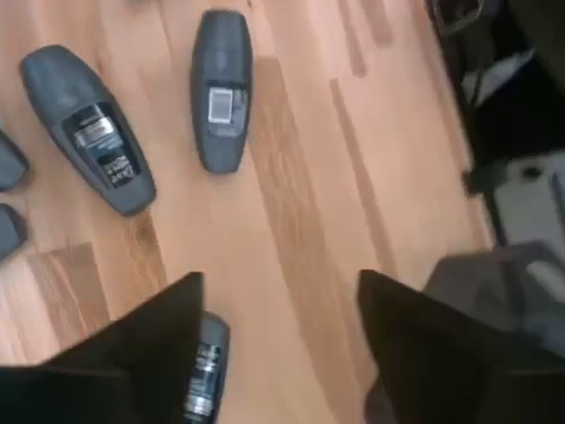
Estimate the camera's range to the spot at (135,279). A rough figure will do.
26 centimeters
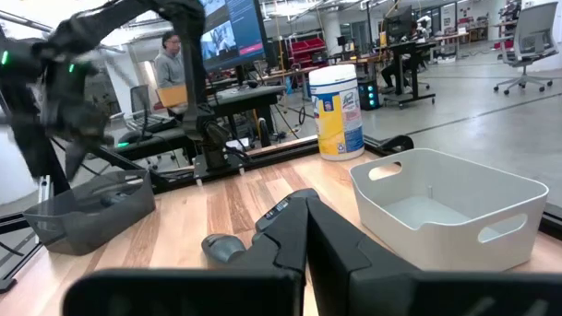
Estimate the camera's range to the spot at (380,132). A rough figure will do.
324 centimeters
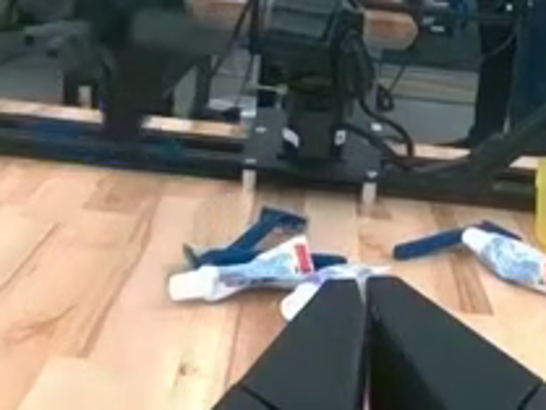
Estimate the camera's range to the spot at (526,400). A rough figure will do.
7 centimeters
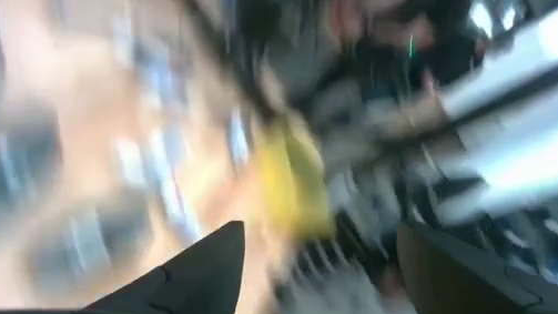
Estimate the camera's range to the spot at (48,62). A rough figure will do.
43 centimeters
